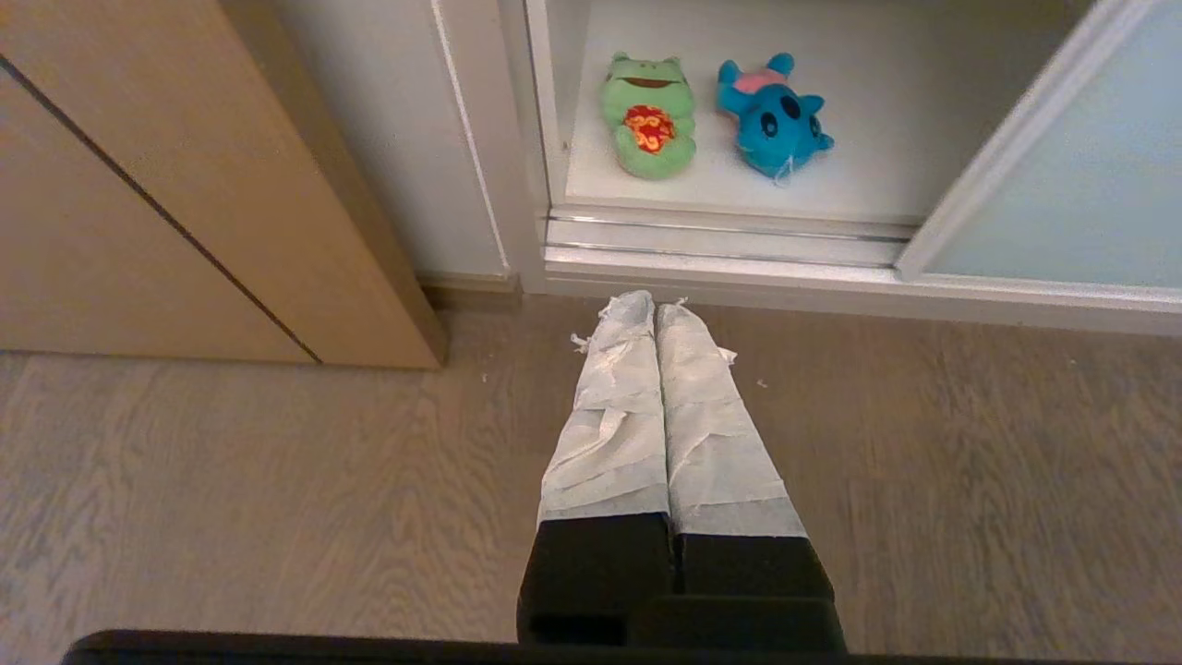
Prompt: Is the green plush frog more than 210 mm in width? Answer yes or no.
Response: No

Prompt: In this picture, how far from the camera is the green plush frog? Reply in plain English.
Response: Looks like 769 mm.

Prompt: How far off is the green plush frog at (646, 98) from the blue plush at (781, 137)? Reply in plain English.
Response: The distance is about 177 mm.

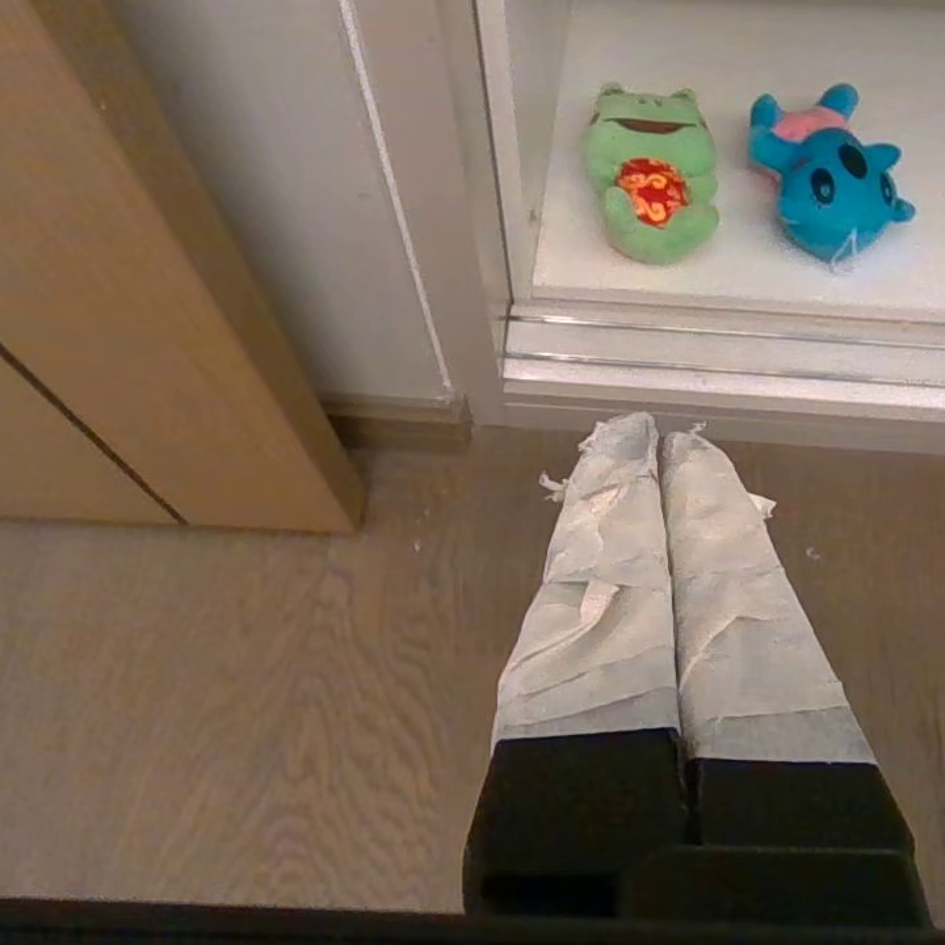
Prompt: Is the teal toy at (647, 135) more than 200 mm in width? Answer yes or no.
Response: No

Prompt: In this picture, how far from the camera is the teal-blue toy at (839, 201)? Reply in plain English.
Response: Looks like 733 mm.

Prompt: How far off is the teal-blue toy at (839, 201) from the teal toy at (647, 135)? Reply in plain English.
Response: The distance is about 182 mm.

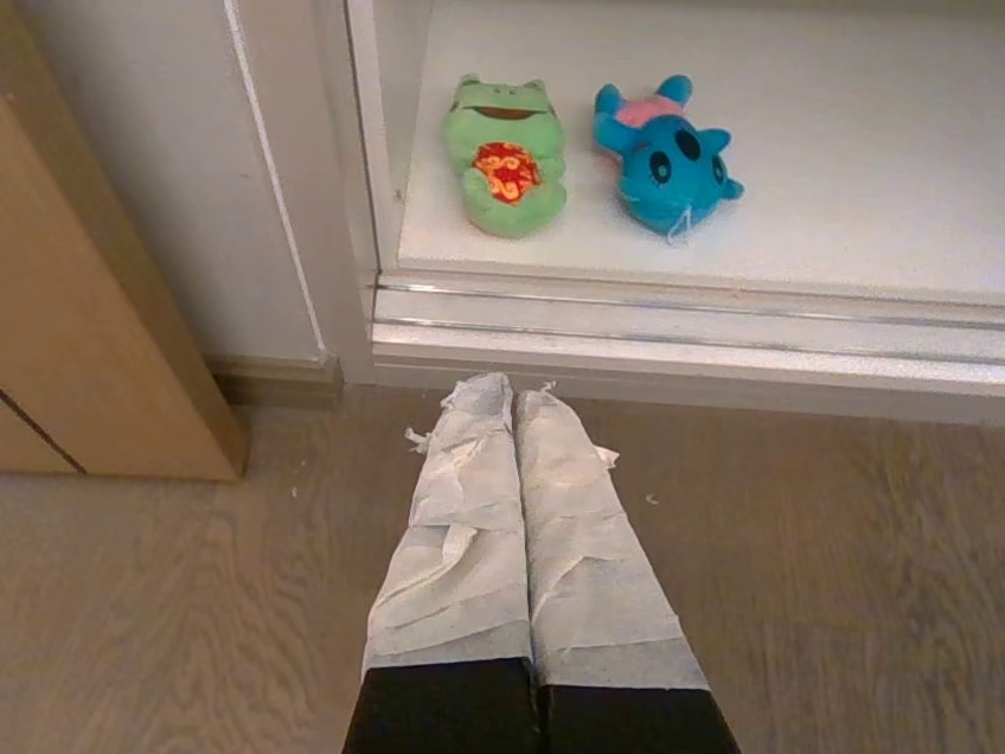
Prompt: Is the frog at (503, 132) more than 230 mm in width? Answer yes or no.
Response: No

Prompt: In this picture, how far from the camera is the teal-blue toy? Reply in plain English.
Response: Looks like 734 mm.

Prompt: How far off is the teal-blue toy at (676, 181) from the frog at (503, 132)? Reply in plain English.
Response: The distance is about 177 mm.

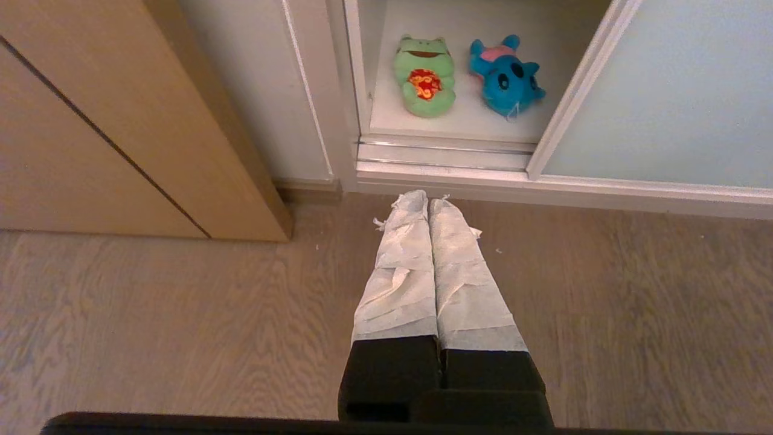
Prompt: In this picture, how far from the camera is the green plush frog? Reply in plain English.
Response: Looks like 771 mm.

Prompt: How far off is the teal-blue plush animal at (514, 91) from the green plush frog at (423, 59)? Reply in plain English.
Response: The distance is about 188 mm.

